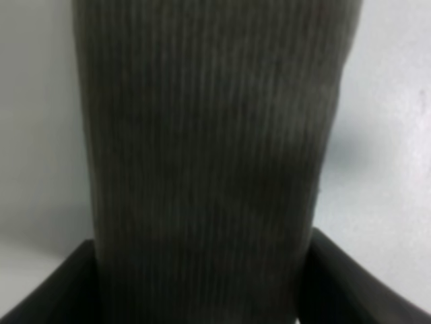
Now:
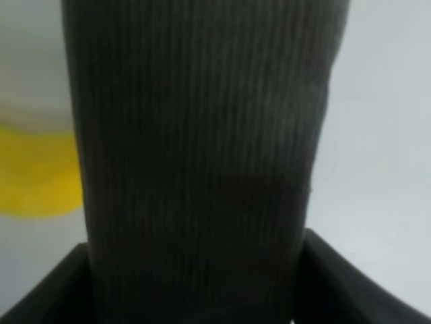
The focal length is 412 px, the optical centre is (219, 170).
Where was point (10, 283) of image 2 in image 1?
out of view
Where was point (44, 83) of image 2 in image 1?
out of view
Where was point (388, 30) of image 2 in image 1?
out of view
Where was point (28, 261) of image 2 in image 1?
out of view
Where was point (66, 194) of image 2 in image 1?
out of view
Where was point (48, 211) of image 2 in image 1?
out of view
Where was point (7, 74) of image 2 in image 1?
out of view
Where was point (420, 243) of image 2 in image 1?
out of view
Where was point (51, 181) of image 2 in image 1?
out of view
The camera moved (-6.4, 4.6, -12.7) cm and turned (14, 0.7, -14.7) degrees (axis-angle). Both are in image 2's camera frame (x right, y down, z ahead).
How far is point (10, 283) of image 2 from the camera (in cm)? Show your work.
Same point in image 1: out of view, so can't triangulate
Depth by eye ~ 24.8 cm
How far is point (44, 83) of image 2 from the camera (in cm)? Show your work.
Same point in image 1: out of view, so can't triangulate
Depth by eye ~ 22.5 cm
